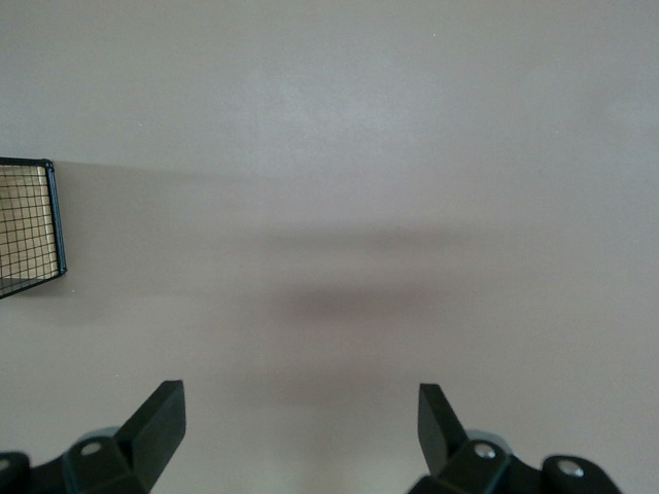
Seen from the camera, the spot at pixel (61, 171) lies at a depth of 52.5 centimetres.
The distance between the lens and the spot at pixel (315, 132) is 51.3 centimetres.
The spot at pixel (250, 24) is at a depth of 49.0 centimetres.
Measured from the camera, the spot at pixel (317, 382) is 57.6 centimetres away.
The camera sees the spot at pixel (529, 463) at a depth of 59.5 centimetres.
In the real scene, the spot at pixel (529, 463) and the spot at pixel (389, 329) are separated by 30.5 centimetres, point to point.
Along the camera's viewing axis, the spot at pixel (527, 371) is 56.9 centimetres out.
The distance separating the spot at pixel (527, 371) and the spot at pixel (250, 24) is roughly 59.9 centimetres.
